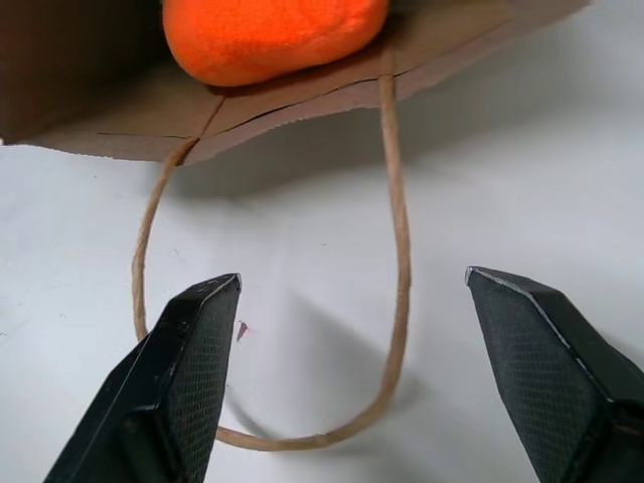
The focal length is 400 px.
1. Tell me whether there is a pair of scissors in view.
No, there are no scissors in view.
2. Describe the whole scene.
Two black gripper fingers reach over a white surface toward a looped brown cord handle. The cord is attached to the edge of what looks like a brown paper bag or cardboard container, with a bright orange, fuzzy object resting at its opening.
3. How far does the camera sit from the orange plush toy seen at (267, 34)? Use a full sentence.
From the viewpoint of this photo, the orange plush toy seen at (267, 34) is 12.2 cm away.
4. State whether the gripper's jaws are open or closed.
Open
